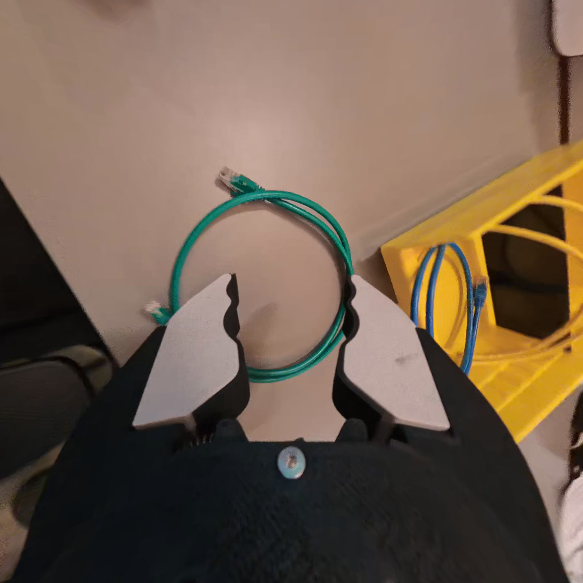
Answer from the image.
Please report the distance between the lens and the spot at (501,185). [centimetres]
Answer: Looks like 25.0 centimetres.
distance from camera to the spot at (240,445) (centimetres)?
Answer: The depth is 5.2 centimetres.
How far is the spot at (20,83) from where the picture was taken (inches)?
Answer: Somewhere near 5.9 inches.
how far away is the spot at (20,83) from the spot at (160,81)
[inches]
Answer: approx 3.2 inches
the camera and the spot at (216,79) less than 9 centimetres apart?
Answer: no
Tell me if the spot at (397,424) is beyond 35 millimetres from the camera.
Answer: yes
